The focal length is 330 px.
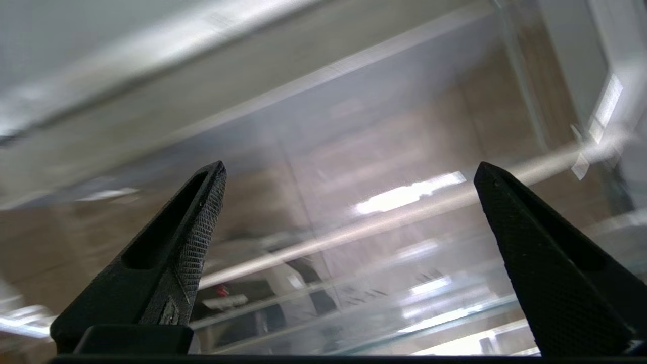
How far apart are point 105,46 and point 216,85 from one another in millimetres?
91

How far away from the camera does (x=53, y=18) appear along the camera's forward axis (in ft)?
0.86

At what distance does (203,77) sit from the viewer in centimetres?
30.7

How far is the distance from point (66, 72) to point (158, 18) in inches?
3.67

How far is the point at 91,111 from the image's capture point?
0.33 metres

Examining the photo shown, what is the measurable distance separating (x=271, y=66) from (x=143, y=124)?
0.14m

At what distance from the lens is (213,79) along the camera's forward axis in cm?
30.5

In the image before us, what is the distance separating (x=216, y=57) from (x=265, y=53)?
4.7 cm

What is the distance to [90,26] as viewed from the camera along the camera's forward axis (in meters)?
0.26

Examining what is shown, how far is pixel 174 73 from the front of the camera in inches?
12.22

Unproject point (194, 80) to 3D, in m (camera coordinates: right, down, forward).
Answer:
(-0.121, -0.095, 0.309)

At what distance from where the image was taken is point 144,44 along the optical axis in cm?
26.9

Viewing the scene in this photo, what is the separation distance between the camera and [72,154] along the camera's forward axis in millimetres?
336

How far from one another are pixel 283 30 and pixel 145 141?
0.17m

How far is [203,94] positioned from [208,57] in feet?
0.11

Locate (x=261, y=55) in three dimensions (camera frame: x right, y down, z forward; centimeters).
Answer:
(-5.6, -11.5, 29.9)

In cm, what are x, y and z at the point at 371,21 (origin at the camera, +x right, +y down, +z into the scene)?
(4.4, -14.0, 28.7)

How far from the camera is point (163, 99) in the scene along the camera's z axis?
316 millimetres
